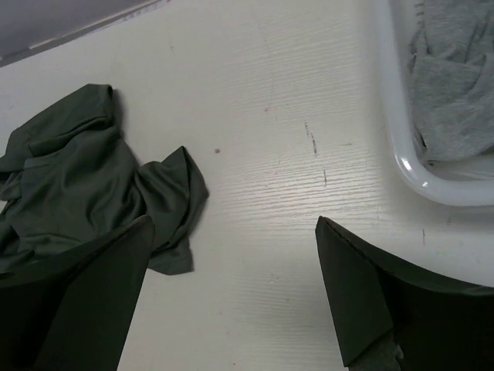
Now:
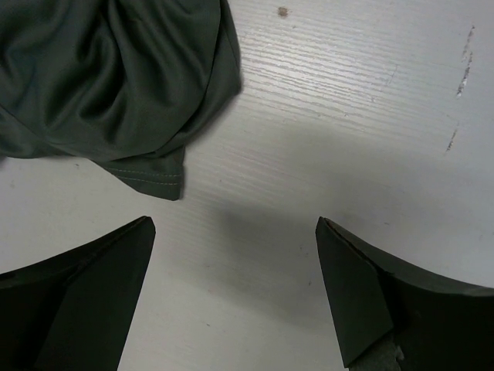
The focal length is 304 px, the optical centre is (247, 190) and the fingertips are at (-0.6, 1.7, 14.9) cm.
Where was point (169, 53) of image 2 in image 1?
[166, 189]
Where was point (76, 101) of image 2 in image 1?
[123, 224]
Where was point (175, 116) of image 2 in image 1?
[174, 217]
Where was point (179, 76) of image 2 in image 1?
[173, 197]
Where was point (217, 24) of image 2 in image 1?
[185, 167]
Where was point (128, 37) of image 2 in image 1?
[145, 188]
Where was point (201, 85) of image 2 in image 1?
[186, 198]
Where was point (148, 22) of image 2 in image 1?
[154, 178]
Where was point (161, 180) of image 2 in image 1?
[178, 260]
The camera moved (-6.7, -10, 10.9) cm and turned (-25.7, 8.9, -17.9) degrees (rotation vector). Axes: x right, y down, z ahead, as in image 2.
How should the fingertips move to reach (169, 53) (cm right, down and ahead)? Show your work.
Match in image 1: (166, 189)
Lens distortion: small
Without the rotation = (166, 189) rotated by (25.7, -8.9, 17.9) degrees = (127, 0)
Disparity in y = 0 - 53 = -53 px
Pixels from centre = 0 - 190 = -190 px
Depth = (focal length * move down - pixels from centre * move ahead) / disparity = (304 * (-10) - (-190) * 10.9) / (-53) = (-3040 - (-2071)) / (-53) = -969 / (-53) = 18.3 cm
Right of the camera = (x - centre x) * depth / focal length = (169 - 247) * 18.3 / 304 = -4.7 cm
Down from the camera = (y - centre y) * depth / focal length = (53 - 190) * 18.3 / 304 = -8.2 cm
Offset = (right, down, depth) - fingertips = (-4.7, -8.2, 18.3) - (-0.6, 1.7, 14.9) = (-4.1, -9.9, 3.4) cm
Would the fingertips close on that exact spot? no
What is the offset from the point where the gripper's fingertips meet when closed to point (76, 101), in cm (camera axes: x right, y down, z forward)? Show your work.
Match in image 1: (123, 224)
Lens distortion: small
Without the rotation = (123, 224) rotated by (25.7, -8.9, 17.9) degrees = (68, 25)
Disparity in y = 25 - 101 = -76 px
Pixels from centre = 25 - 190 = -165 px
Depth = (focal length * move down - pixels from centre * move ahead) / disparity = (304 * (-10) - (-165) * 10.9) / (-76) = (-3040 - (-1798.5)) / (-76) = -1241.5 / (-76) = 16.3 cm
Right of the camera = (x - centre x) * depth / focal length = (76 - 247) * 16.3 / 304 = -9.2 cm
Down from the camera = (y - centre y) * depth / focal length = (101 - 190) * 16.3 / 304 = -4.8 cm
Offset = (right, down, depth) - fingertips = (-9.2, -4.8, 16.3) - (-0.6, 1.7, 14.9) = (-8.6, -6.5, 1.4) cm
Would the fingertips close on that exact spot? no
